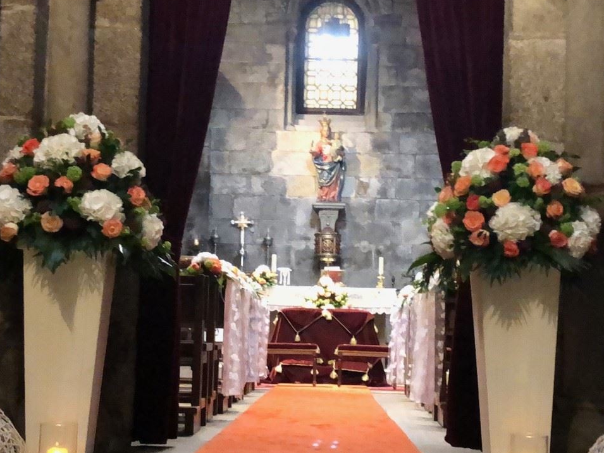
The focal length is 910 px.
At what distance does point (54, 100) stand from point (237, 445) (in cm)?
190

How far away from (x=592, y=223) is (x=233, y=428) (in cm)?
258

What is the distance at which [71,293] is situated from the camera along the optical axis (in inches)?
147

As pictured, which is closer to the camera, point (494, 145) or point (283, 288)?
point (494, 145)

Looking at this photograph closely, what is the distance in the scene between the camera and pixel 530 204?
3548mm

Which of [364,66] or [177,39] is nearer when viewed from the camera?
[177,39]

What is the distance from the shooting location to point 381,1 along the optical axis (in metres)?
12.8

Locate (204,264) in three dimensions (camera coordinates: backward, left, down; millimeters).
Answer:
(-5878, 628, 243)

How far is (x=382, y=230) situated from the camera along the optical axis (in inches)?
485

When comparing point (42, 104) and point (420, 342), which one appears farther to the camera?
point (420, 342)

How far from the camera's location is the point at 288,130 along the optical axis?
12.7 meters

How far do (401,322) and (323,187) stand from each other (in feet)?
14.6

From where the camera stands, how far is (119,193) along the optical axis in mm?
3765

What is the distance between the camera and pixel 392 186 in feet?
40.6

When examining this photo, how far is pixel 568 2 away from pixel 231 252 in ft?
27.4

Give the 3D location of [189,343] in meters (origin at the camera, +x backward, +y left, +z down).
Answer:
(-5.60, 0.69, 0.72)

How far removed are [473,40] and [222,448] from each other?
2373 millimetres

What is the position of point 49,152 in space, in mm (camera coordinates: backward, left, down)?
(-3692, 1017, -296)

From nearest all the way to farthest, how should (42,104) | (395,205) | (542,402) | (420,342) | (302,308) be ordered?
(542,402) < (42,104) < (420,342) < (302,308) < (395,205)

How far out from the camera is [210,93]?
4.67 meters

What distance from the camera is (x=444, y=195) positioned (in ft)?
12.2

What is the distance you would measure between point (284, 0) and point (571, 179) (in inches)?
386

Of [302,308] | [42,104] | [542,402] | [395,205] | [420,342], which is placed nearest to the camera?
[542,402]
